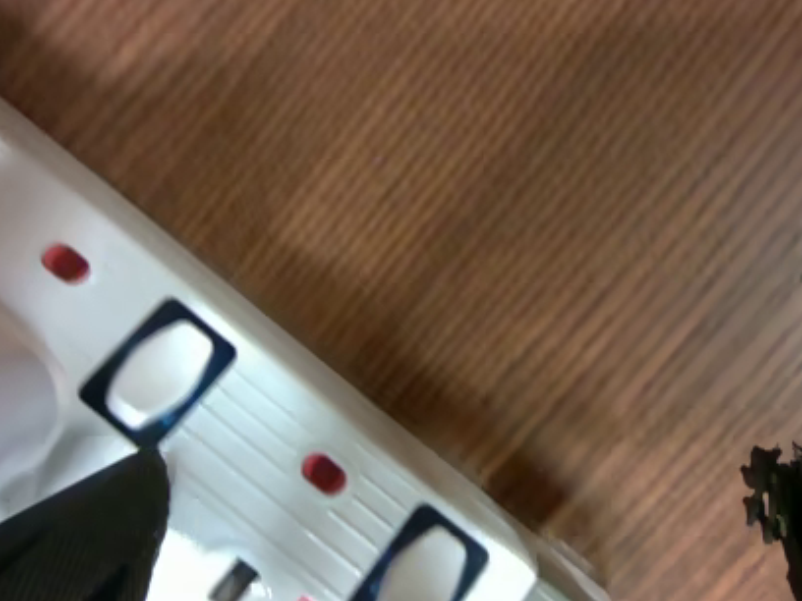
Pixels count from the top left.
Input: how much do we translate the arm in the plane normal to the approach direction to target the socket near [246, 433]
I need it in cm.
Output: left by 3.7 centimetres, up by 0.1 centimetres
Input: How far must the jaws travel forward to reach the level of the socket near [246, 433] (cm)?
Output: 1.0 centimetres
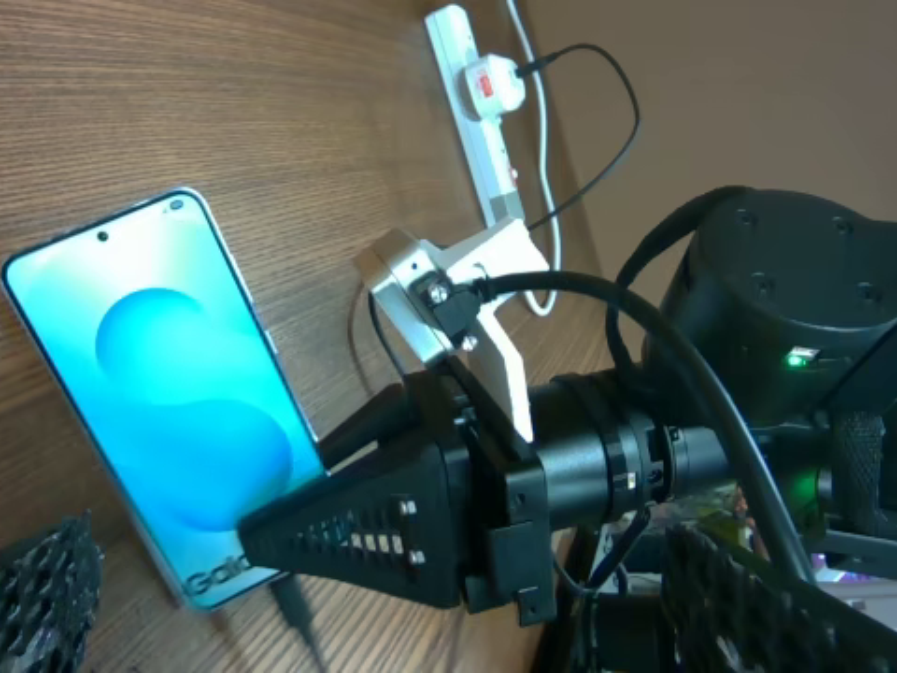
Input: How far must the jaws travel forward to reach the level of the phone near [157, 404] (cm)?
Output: 9.7 centimetres
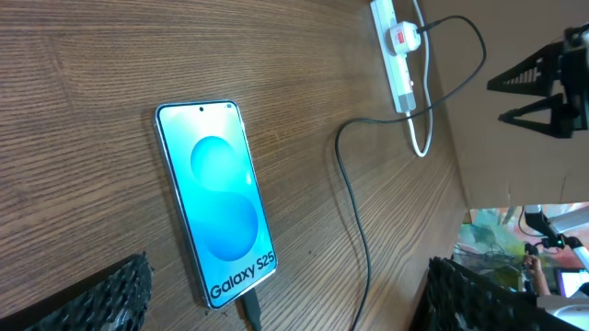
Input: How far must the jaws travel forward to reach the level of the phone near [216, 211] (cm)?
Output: 10.9 centimetres
